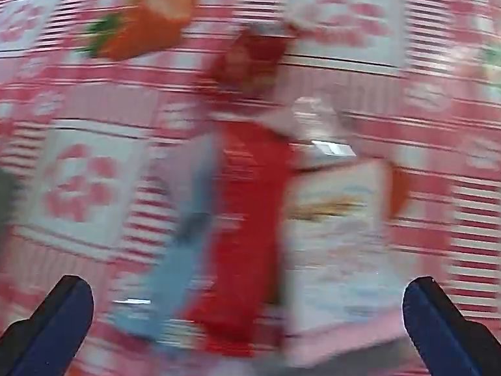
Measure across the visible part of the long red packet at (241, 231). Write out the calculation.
Actual size ≈ 8.9 cm
Edge pixels: (220, 353), (261, 125)
Apparent size = √((261 − 220)² + (353 − 125)²) = 232 px
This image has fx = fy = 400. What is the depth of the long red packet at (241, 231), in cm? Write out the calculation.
Depth = focal length × actual size / apparent size = 400 × 8.9 / 232 = 15.3 cm
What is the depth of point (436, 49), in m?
0.196
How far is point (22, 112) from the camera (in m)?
0.229
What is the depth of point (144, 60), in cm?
22.5
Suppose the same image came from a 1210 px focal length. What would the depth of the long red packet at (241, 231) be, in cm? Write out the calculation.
Depth = focal length × actual size / apparent size = 1210 × 8.9 / 232 = 46.4 cm
